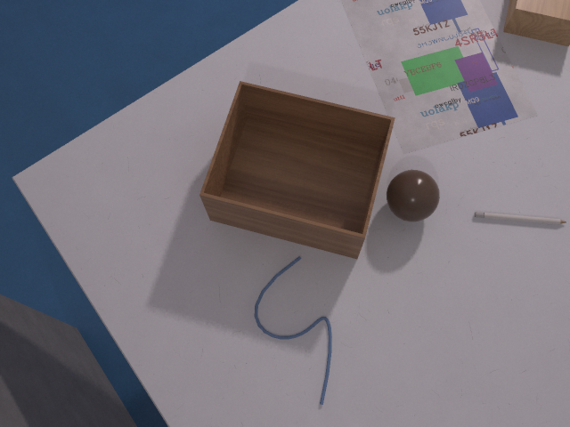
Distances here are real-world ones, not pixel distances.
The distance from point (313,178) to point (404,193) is 13.9 cm.
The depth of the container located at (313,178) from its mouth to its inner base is 9.3 cm.
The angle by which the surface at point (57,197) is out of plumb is 90 deg.
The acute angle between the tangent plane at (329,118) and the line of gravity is 0 deg.
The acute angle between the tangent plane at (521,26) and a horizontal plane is 90 deg.
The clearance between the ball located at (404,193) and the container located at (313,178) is 1.5 cm.
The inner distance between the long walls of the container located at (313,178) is 16.1 cm.
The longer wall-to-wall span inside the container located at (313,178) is 20.2 cm.
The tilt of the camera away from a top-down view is 20 deg.
